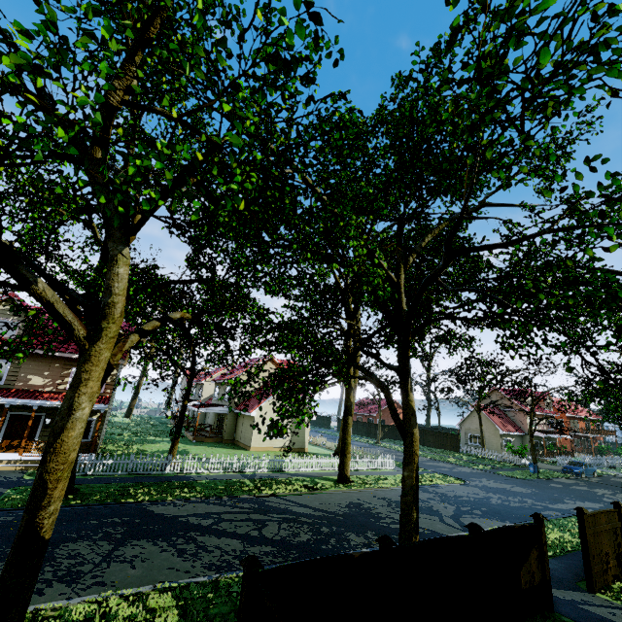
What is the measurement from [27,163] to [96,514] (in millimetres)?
13295

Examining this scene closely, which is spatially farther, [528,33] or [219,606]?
[219,606]

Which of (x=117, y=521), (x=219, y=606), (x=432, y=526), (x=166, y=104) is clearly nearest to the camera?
(x=166, y=104)

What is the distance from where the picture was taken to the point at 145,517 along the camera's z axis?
12172mm

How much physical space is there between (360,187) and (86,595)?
41.2ft

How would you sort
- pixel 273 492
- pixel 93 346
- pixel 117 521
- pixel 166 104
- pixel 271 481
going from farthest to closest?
1. pixel 271 481
2. pixel 273 492
3. pixel 117 521
4. pixel 93 346
5. pixel 166 104

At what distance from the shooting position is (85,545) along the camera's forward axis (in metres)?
9.63

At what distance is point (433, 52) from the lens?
798 centimetres

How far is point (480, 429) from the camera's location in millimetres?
41094

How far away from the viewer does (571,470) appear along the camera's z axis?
31.9 meters

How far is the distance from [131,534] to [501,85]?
15.4m

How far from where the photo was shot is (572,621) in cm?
782

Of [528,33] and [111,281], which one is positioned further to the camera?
[111,281]

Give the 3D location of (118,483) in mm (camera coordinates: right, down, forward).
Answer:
(-9746, 8715, 15711)

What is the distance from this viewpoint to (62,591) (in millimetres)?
7477

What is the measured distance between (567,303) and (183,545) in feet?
47.8

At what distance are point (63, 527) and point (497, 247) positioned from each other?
1574 centimetres

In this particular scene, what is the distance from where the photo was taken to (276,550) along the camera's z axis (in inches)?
412

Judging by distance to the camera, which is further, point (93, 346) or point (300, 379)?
point (300, 379)

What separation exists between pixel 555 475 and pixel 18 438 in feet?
146

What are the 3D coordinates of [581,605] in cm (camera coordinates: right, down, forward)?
(743, 810, 854)

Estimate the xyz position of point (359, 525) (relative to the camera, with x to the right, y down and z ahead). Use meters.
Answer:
(2.07, 9.24, 13.41)

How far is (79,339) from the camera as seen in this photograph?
642 cm
